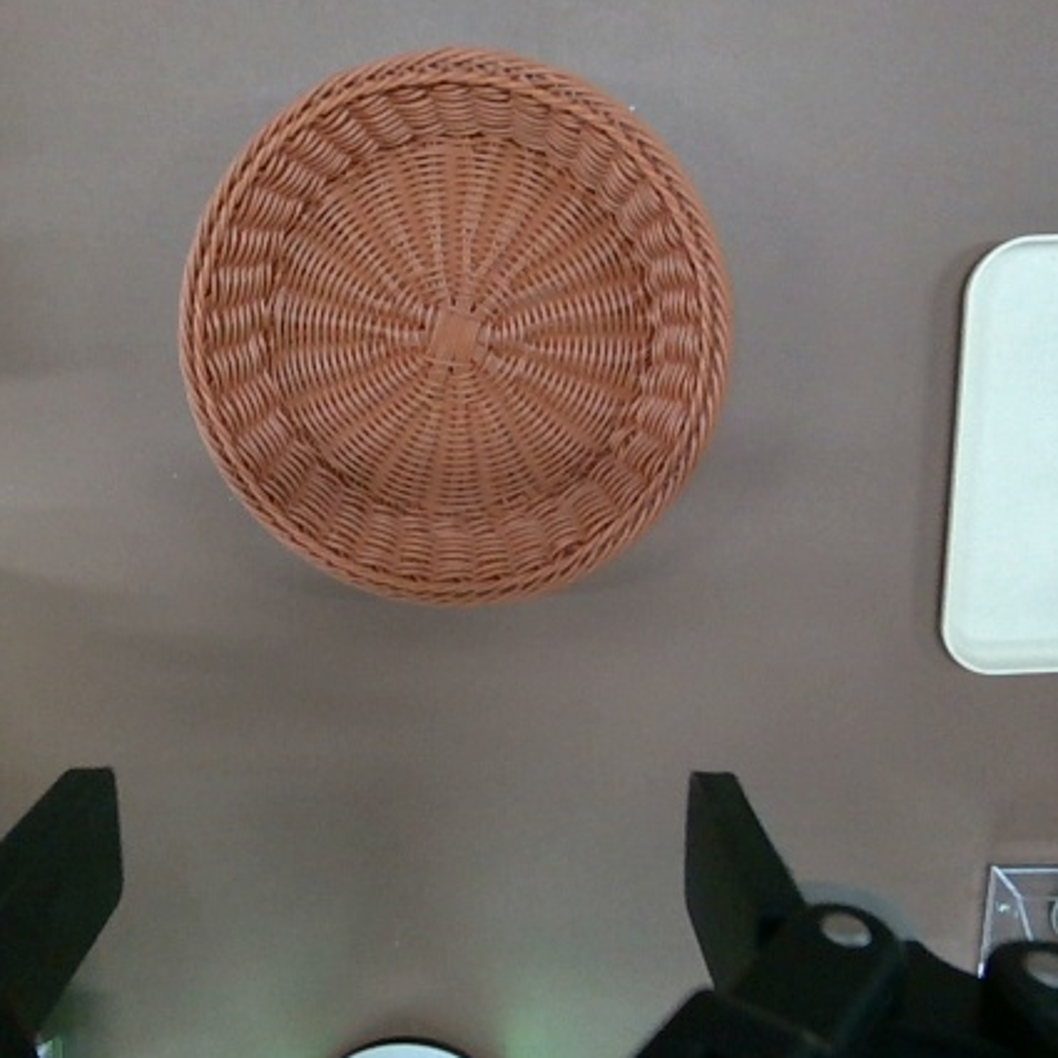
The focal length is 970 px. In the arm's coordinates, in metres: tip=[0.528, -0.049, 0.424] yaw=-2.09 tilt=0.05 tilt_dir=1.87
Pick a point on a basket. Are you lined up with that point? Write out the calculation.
Basket: pixel (456, 327)
Going straight down, the gripper lands at: (482, 422)
Offset right in the picture ~ -0.014 m
Offset up in the picture ~ 0.055 m
Picture right, in the arm's axes = (cos(yaw), sin(yaw)) = (cos(-2.09), sin(-2.09)) = (-0.496, -0.868)
Picture up, in the arm's axes = (-sin(yaw), cos(yaw)) = (0.868, -0.496)
Move = offset right * picture right + offset up * picture up = -0.014 * (-0.496, -0.868) + 0.055 * (0.868, -0.496) = (0.055, -0.015) m
New position = tip + move = (0.528, -0.049) + (0.055, -0.015) = (0.583, -0.064) m
Length of the move = sqrt(0.055**2 + (-0.015)**2) = 0.057 m
Lined up (within 0.02 m)? 0.057 >= 0.02, so no
